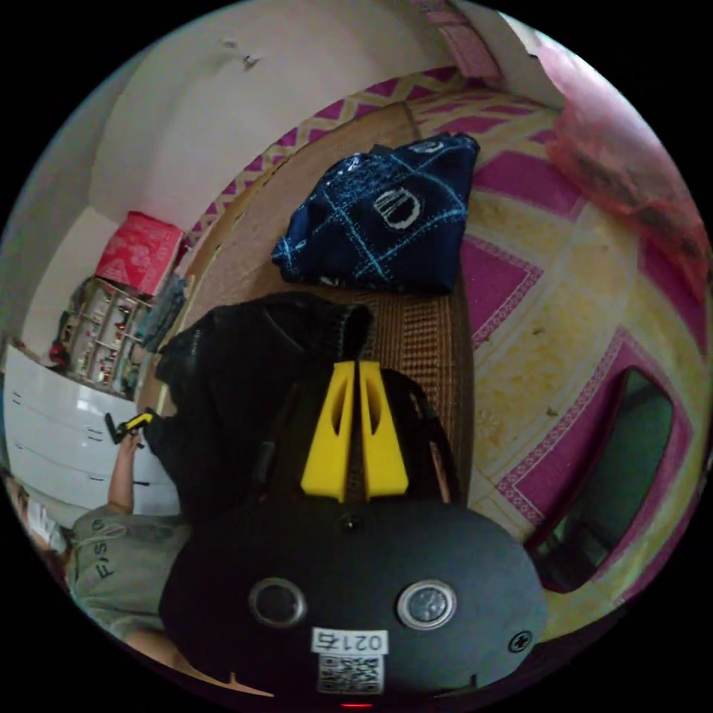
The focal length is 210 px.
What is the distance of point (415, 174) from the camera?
0.21 m

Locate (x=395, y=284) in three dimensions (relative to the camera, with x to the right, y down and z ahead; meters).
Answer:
(0.040, -0.083, 0.213)

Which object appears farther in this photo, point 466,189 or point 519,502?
point 466,189

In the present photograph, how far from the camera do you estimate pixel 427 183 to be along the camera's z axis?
0.19m

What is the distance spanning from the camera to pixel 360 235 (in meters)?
0.24

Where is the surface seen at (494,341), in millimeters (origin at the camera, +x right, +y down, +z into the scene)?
(125, -19, 169)

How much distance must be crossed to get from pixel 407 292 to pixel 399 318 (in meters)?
0.03

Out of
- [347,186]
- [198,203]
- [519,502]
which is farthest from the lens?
[198,203]

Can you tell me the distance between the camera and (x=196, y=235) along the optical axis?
6.757 ft

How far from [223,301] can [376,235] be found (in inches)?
20.32

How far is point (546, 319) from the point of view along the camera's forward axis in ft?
0.48

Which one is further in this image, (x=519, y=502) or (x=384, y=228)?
(x=384, y=228)

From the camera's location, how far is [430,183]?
19.1 cm

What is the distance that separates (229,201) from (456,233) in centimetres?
268.7

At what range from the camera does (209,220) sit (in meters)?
1.86

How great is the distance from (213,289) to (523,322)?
86.8cm

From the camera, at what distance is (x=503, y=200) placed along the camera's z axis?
0.640 ft

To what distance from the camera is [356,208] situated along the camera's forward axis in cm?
24.5

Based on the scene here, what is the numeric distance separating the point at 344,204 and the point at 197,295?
0.87m

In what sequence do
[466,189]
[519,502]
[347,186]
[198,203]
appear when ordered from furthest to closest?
[198,203] > [347,186] > [466,189] > [519,502]

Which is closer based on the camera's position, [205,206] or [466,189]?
[466,189]

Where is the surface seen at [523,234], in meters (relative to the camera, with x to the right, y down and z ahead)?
(0.193, -0.149, 0.173)

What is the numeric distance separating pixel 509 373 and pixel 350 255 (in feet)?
0.71
